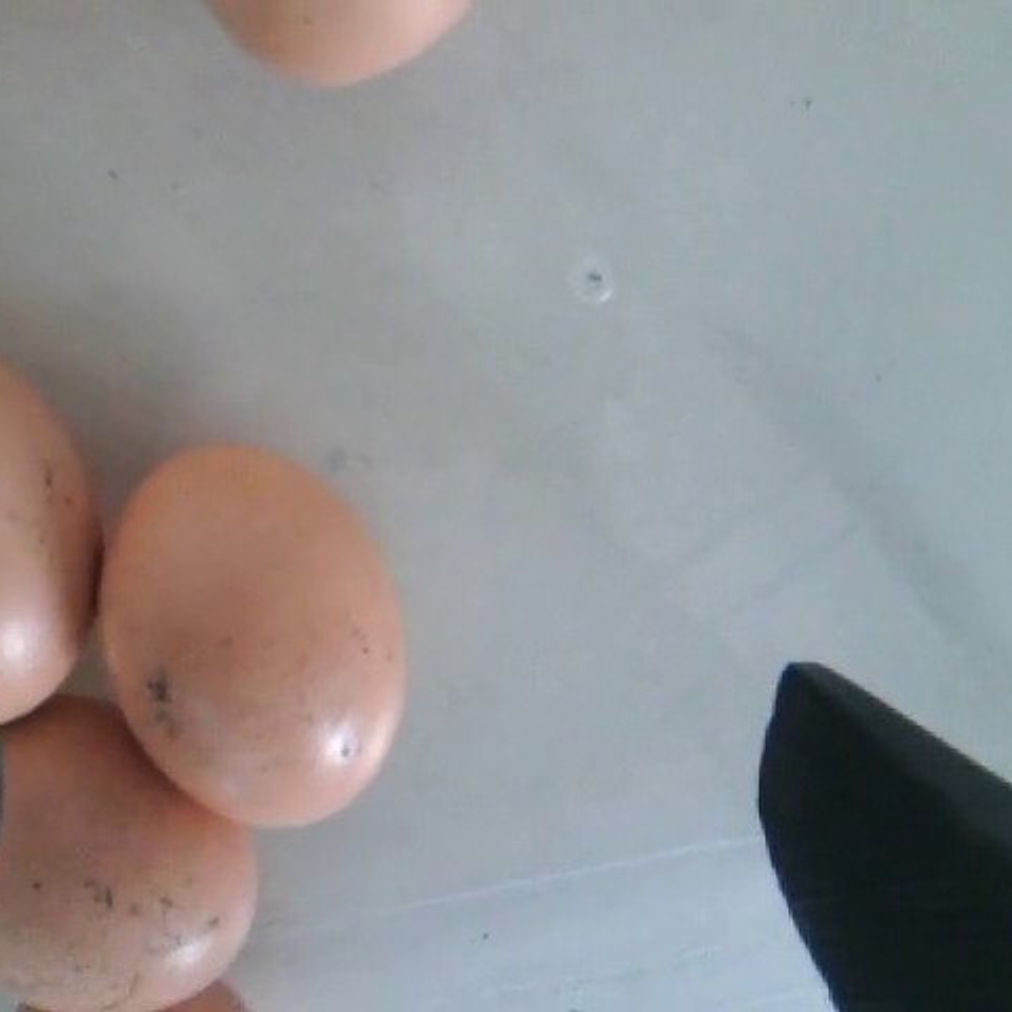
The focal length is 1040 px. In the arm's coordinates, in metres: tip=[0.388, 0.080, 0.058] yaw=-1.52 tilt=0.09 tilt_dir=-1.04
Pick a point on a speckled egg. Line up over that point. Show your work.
Speckled egg: pixel (251, 635)
Where the gripper would land: (376, 676)
Gap right in the picture ≈ -0.017 m
Gap up in the picture ≈ 0.006 m
Picture right, in the arm's axes = (cos(yaw), sin(yaw)) = (cos(-1.52), sin(-1.52)) = (0.051, -0.999)
Picture up, in the arm's axes = (-sin(yaw), cos(yaw)) = (0.999, 0.051)
Move = gap right * picture right + gap up * picture up = -0.017 * (0.051, -0.999) + 0.006 * (0.999, 0.051) = (0.005, 0.017) m
Target = tip + move = (0.388, 0.080) + (0.005, 0.017) = (0.393, 0.097) m
Distance to move = sqrt(0.005^2 + 0.017^2) = 0.018 m
Lined up already (within 0.02 m)? 0.018 < 0.02, so yes
